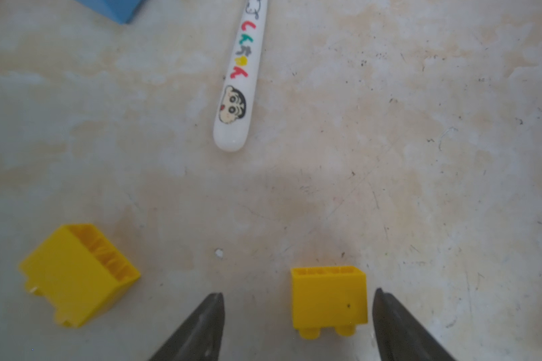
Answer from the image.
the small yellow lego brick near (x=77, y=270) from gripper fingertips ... 3.9 inches
